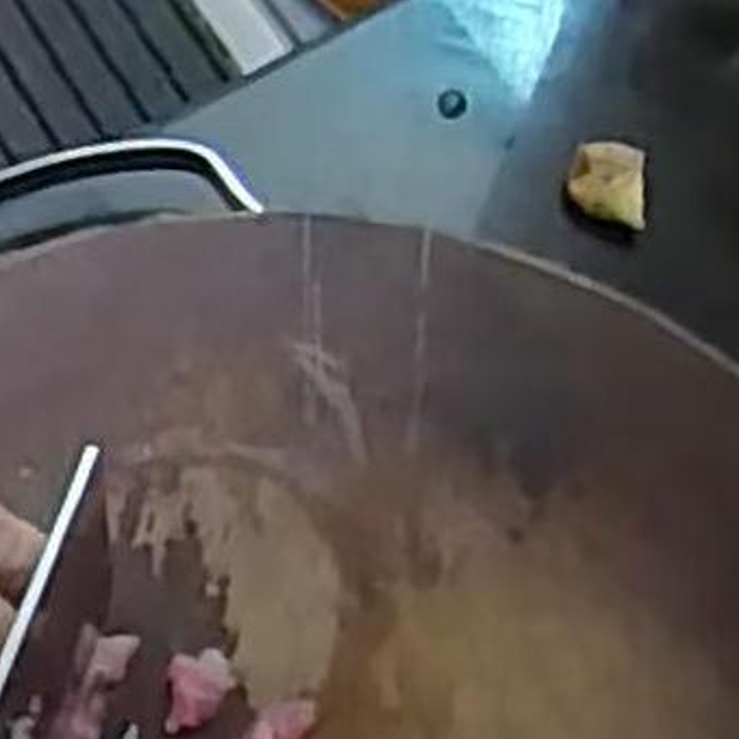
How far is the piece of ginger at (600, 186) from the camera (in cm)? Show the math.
Endpoints: (605, 139), (606, 224)
True size ≈ 2.5 cm
Apparent size = √((606 - 605)² + (224 - 139)²) = 85 px
Focal length ≈ 1670 px
Distance = focal length · true size / apparent size = 1670 · 2.5 / 85 = 49.1 cm
